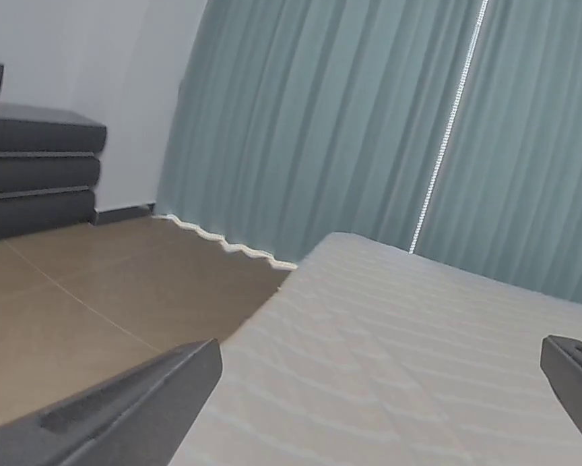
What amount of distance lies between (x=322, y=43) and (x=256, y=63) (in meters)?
0.408

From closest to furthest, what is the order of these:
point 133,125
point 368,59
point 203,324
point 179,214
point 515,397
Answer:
point 515,397, point 203,324, point 368,59, point 133,125, point 179,214

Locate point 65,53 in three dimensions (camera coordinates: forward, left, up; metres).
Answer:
(1.696, 1.320, 0.924)

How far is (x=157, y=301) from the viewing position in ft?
4.871

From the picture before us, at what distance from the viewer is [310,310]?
2.746 ft

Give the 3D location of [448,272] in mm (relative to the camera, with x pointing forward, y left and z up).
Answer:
(1397, -662, -183)

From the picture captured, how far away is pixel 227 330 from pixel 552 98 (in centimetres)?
190.8

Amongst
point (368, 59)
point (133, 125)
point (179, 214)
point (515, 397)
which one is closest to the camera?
point (515, 397)

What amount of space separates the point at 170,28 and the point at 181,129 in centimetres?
62.1

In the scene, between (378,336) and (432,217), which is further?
(432,217)

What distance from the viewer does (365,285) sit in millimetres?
1072

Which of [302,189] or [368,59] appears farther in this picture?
[302,189]

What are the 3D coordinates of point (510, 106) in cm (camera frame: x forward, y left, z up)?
(146.9, -110.4, 62.9)

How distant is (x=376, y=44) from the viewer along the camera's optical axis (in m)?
1.650

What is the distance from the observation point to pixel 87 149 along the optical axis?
5.747ft

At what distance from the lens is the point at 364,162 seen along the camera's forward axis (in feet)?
5.960

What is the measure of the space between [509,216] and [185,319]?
161.7cm

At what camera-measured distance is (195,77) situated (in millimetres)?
2063

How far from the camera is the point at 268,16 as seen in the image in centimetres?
183.3

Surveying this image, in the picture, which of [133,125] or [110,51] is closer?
[110,51]

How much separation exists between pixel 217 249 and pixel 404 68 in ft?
4.951

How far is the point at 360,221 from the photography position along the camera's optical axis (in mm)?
1891

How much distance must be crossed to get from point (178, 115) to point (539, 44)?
2180mm
